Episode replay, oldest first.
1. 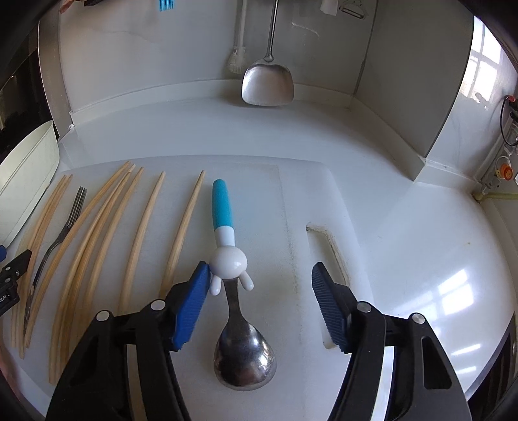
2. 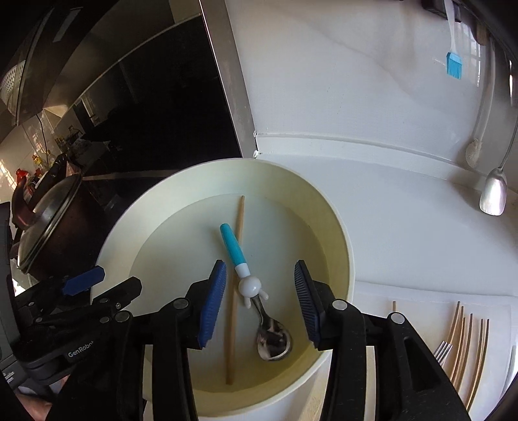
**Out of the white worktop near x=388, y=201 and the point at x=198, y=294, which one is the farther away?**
Farther: the white worktop near x=388, y=201

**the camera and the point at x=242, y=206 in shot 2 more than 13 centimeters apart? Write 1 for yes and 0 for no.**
1

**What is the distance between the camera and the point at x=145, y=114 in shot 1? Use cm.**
It's about 30.1 centimeters away.

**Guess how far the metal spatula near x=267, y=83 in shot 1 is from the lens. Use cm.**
Its depth is about 29.0 centimeters.

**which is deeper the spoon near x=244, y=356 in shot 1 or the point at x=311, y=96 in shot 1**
Probably the point at x=311, y=96 in shot 1.

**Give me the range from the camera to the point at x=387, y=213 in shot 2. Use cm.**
25.0 centimeters from the camera.

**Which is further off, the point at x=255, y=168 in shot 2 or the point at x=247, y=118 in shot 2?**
The point at x=247, y=118 in shot 2 is further away.

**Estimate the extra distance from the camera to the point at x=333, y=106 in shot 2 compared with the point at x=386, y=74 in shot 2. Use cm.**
Something like 8.2 centimeters.

